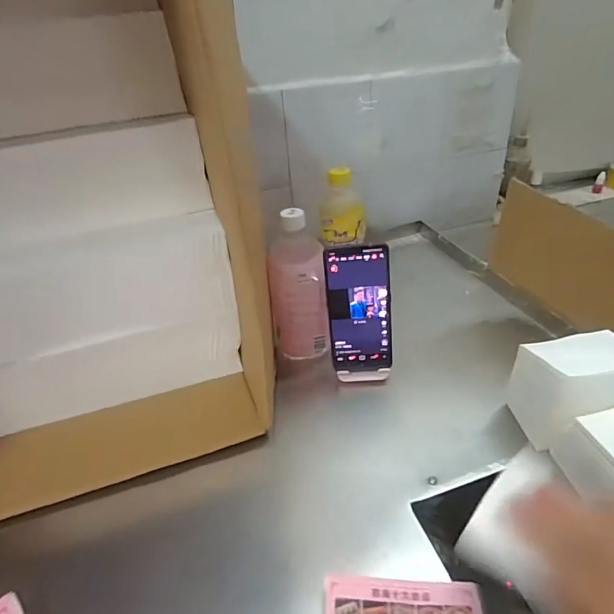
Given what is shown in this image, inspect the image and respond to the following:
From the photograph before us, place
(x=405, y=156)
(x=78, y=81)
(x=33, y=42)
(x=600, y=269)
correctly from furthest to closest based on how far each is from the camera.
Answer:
(x=405, y=156), (x=78, y=81), (x=33, y=42), (x=600, y=269)

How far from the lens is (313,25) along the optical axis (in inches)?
24.36

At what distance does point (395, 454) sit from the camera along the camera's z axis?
0.611m

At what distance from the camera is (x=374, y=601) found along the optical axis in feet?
1.052

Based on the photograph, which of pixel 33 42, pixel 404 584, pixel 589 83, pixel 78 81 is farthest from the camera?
pixel 589 83

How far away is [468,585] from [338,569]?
1.085 feet

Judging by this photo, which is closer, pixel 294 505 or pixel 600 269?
pixel 600 269

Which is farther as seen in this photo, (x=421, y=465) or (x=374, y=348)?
(x=421, y=465)

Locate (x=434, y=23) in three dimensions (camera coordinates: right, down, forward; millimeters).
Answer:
(206, -458, 659)

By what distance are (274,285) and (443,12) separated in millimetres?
535

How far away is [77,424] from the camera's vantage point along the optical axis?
512mm

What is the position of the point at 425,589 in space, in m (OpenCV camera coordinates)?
(0.095, 0.226, 0.327)

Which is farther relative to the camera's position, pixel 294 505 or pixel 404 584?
pixel 294 505

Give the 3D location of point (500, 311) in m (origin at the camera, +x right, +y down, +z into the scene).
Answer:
(0.293, 0.006, 0.619)

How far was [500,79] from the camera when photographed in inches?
28.81

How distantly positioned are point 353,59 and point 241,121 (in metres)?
0.328

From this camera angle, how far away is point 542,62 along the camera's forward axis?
1.234 meters

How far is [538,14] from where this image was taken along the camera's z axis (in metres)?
1.191

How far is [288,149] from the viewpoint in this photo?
2.297 feet

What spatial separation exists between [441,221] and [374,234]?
0.475ft

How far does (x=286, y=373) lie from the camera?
595mm

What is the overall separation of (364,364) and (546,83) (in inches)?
48.95

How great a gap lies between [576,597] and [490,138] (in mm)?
773
